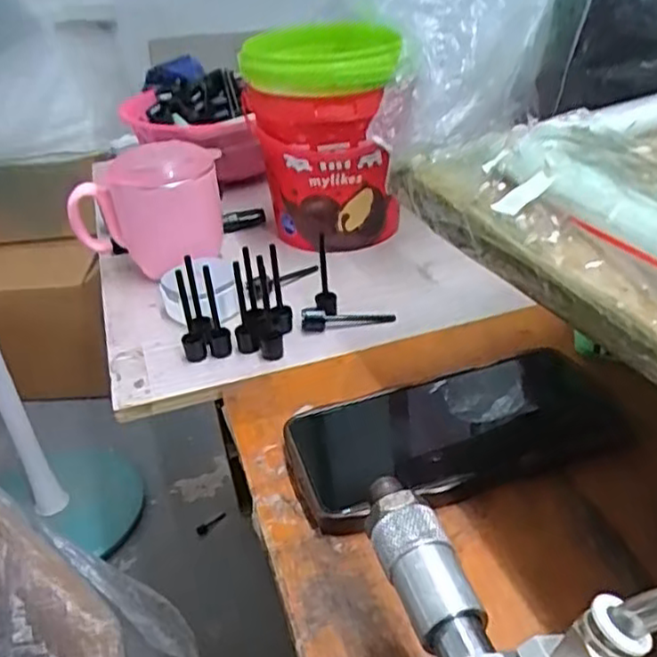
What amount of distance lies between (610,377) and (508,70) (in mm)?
246

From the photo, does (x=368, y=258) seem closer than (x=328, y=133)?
No

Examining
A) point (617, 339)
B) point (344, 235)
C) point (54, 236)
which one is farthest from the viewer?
point (54, 236)

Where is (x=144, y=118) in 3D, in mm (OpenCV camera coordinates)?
(-167, -190, 622)

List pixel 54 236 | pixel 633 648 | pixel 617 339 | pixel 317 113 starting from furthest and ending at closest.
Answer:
pixel 54 236, pixel 317 113, pixel 617 339, pixel 633 648

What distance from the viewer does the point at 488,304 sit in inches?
19.77

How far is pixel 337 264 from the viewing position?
553mm

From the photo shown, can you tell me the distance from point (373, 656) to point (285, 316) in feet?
0.778

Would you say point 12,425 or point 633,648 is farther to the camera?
point 12,425

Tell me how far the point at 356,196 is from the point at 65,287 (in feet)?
3.499

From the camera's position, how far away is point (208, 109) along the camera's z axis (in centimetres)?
66.5

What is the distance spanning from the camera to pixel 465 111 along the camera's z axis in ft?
1.632

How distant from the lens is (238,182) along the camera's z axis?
0.674 m

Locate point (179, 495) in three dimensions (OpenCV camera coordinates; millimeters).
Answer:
(-282, 316, 1300)

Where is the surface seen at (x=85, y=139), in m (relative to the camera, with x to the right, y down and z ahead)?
(-0.496, -0.385, 1.398)

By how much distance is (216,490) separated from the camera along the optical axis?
130.5cm

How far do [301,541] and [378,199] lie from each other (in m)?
0.304

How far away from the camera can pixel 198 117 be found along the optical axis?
646 millimetres

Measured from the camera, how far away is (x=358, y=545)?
0.309m

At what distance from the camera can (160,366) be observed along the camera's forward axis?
444 mm

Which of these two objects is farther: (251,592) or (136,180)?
(251,592)

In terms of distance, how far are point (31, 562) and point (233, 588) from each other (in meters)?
0.507

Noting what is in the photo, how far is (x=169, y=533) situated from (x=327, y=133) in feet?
3.071
